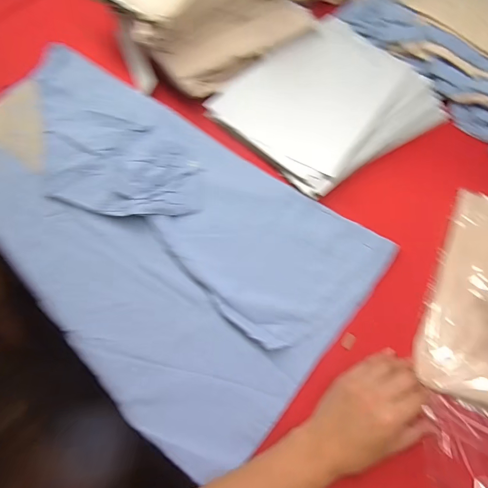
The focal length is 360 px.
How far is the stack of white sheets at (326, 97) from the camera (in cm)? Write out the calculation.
Opposite edges: (207, 103), (446, 117)
True span ≈ 37.4 cm
Span in pixels = sqrt((446 - 207)^2 + (117 - 103)^2) = 239 px
Depth = focal length * true span / span in pixels = 360 * 37.4 / 239 = 56.3 cm
